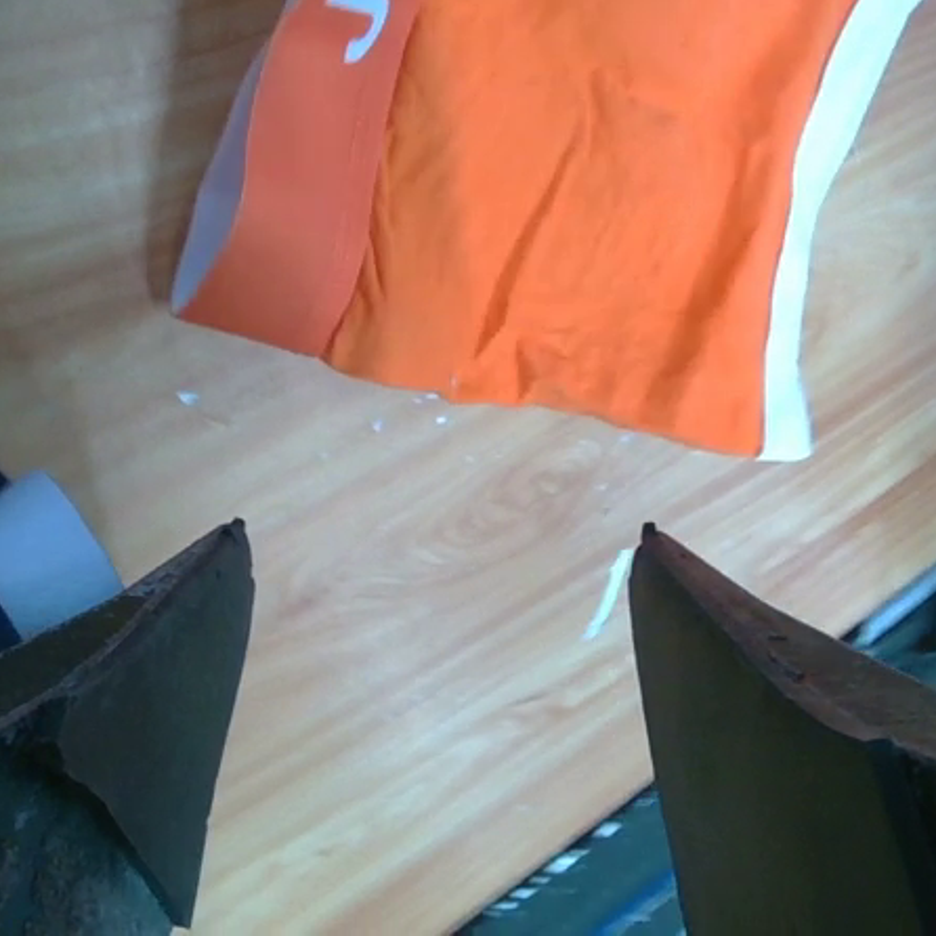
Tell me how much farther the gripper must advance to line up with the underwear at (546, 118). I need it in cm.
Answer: Approx. 10.0 cm
